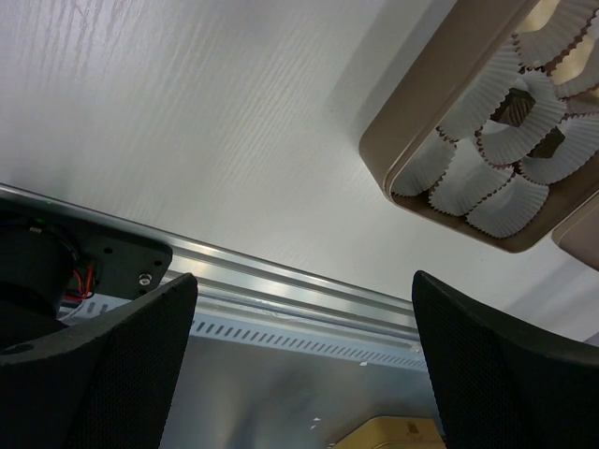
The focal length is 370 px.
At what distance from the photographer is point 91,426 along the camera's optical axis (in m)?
0.076

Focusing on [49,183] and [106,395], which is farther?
[49,183]

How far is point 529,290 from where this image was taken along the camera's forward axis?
50.5 centimetres

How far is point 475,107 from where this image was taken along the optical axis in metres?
0.264

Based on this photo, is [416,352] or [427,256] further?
[416,352]

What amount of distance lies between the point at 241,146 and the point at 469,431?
228 millimetres

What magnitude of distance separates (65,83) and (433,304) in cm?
23.9

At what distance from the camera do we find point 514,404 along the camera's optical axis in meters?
0.074

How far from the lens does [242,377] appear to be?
19.22 inches

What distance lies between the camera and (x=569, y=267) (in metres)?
0.487

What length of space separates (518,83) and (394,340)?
0.355 m

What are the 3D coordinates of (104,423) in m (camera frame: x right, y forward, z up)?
(-0.045, 0.081, -0.044)

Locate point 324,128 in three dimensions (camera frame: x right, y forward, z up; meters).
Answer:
(0.014, 0.276, 0.074)

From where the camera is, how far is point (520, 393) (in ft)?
0.235

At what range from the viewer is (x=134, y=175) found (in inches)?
10.52

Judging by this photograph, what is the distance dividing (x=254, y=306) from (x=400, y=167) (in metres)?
0.227

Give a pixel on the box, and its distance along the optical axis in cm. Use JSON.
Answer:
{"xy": [412, 123], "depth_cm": 24.1}

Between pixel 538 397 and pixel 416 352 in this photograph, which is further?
pixel 416 352
